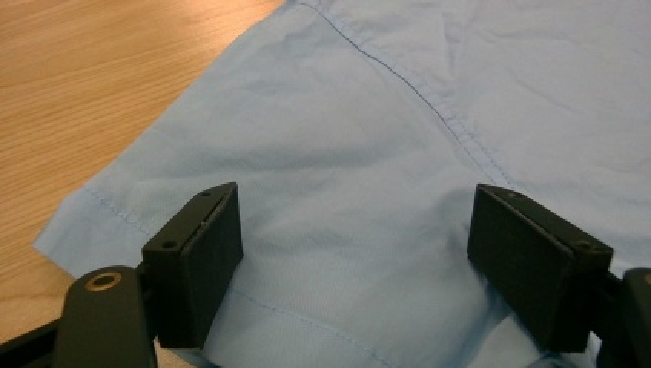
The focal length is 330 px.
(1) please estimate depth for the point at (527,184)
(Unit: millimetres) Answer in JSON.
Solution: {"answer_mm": 115}
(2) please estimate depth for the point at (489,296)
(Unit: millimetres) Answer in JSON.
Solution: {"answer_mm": 84}
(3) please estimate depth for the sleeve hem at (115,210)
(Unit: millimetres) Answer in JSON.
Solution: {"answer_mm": 98}
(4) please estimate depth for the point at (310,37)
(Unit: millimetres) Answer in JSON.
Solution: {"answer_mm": 156}
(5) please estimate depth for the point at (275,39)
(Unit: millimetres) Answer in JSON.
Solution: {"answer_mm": 156}
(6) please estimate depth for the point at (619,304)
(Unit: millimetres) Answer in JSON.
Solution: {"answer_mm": 57}
